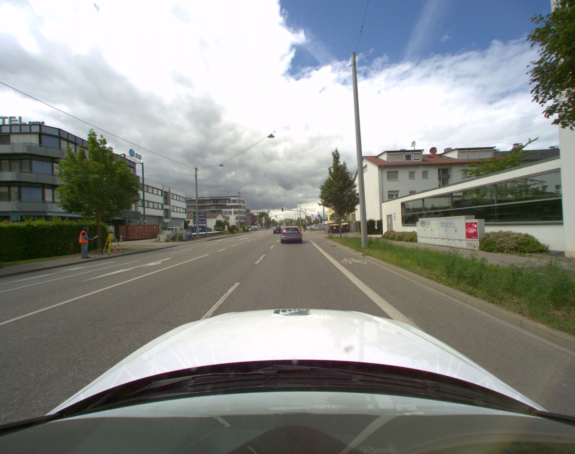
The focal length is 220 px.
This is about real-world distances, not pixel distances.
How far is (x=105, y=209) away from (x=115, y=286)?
17.1 metres

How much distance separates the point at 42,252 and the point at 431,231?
80.6ft

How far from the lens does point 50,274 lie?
26.7 ft

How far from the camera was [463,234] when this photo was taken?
1122 centimetres

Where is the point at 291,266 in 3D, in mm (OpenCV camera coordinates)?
(143, 1419, 8216)

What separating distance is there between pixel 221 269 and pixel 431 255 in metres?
7.84

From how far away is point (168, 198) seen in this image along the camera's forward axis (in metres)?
61.8

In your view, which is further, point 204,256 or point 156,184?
point 156,184

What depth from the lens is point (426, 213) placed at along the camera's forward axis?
20398 mm

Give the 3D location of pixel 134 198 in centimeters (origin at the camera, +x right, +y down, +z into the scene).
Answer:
(-1339, -250, 1962)

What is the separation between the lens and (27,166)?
2870 cm

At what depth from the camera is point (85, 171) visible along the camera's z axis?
16364 millimetres

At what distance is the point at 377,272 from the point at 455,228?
787 cm

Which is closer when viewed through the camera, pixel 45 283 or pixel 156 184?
pixel 45 283

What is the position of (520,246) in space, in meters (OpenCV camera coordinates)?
(9.27, 0.76, 8.82)

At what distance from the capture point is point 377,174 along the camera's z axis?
103ft

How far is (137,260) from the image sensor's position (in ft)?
36.5

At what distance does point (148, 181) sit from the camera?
171 ft

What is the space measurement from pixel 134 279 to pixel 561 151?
1414cm

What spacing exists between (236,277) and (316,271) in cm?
252

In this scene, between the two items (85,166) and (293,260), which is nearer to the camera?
(293,260)

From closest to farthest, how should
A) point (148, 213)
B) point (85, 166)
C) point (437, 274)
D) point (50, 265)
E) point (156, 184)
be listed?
point (437, 274) < point (50, 265) < point (85, 166) < point (148, 213) < point (156, 184)

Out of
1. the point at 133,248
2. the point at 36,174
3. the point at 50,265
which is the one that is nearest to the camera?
the point at 50,265
